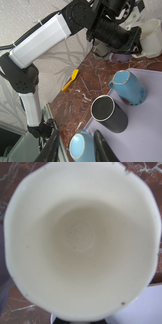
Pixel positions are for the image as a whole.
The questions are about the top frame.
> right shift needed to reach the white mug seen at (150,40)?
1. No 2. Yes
2
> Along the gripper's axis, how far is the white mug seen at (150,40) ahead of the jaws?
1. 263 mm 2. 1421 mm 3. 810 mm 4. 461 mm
1
